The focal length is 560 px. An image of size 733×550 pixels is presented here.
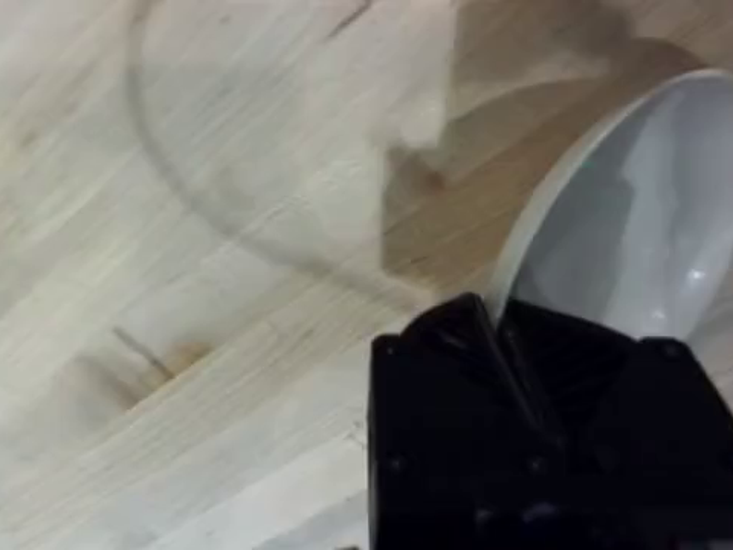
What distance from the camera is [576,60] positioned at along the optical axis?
26.0 cm

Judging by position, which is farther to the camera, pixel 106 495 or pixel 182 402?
pixel 106 495

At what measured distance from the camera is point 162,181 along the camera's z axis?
29.0 cm

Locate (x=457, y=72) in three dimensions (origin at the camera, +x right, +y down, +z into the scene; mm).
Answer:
(43, -96, 264)

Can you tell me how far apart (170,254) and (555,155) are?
8.22 inches

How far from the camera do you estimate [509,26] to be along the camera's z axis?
0.840 ft

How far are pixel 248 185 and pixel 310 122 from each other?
0.046 meters

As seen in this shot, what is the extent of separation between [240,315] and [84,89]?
14.0 cm

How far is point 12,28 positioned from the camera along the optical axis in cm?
26.5

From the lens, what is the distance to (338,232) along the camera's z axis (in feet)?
0.971

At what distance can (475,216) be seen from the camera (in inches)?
11.40

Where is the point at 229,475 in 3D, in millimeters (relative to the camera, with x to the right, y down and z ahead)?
(-89, 130, 358)

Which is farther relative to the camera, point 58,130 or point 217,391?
point 217,391

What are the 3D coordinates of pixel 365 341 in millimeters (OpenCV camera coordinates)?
(0, 38, 318)

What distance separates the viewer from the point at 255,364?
0.327 m

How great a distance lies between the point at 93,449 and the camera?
0.356m

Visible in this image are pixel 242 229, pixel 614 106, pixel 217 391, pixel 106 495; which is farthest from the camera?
pixel 106 495

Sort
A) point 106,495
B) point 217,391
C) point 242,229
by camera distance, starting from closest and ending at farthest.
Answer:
point 242,229 < point 217,391 < point 106,495

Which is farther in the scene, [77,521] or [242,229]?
[77,521]

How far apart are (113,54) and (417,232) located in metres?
0.173

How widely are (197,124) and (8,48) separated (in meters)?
0.097

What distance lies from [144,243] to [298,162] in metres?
0.098

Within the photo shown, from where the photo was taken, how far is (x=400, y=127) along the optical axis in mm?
275
